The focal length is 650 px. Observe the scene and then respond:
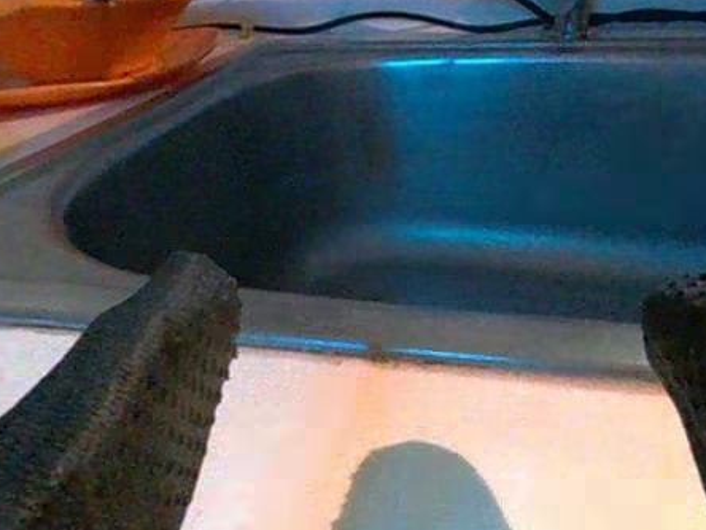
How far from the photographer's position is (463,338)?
0.531 feet

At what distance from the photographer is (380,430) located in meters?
0.142

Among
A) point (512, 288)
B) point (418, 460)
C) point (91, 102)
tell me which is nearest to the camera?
point (418, 460)

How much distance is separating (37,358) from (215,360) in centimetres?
11.4

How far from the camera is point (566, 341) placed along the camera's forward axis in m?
0.156

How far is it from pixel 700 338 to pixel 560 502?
51 mm

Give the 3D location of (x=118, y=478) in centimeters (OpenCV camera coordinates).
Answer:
(-2.4, 2.2, 6.7)

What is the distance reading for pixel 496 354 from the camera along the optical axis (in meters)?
0.156

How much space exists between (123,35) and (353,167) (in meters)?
0.199

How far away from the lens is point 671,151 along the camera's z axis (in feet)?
1.541

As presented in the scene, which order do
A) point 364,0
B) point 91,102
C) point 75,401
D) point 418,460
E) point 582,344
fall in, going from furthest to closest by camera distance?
point 364,0
point 91,102
point 582,344
point 418,460
point 75,401

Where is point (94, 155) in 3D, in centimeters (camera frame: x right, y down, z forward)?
(-13.5, -5.8, 34.7)

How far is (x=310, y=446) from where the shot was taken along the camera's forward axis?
0.464 feet

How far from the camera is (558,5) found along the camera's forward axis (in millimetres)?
465

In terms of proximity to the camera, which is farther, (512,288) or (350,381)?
(512,288)

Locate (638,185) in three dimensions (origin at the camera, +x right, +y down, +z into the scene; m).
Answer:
(0.227, -0.063, 0.490)

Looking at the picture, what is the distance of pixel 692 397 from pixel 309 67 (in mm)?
466

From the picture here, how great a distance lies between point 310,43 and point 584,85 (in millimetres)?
240

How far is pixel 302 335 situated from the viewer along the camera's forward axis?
0.171 meters

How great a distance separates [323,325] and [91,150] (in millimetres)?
237

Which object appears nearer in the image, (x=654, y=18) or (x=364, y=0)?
(x=654, y=18)

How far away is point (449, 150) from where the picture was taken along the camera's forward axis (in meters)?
0.527

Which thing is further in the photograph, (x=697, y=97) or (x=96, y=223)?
(x=697, y=97)
